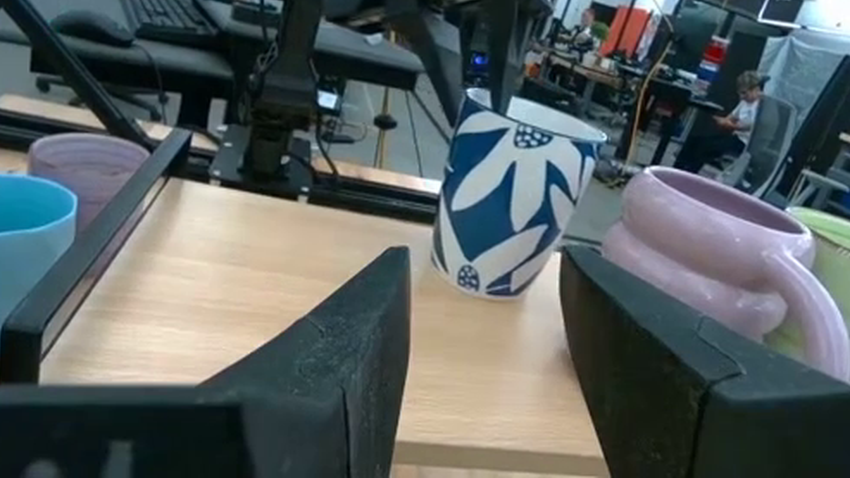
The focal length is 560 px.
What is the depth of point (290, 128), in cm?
69.6
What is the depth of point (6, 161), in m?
0.591
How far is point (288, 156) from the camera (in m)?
0.735
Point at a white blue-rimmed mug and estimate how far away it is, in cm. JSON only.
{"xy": [521, 161], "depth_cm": 30.0}
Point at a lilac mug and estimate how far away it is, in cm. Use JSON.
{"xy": [702, 239], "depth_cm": 23.1}
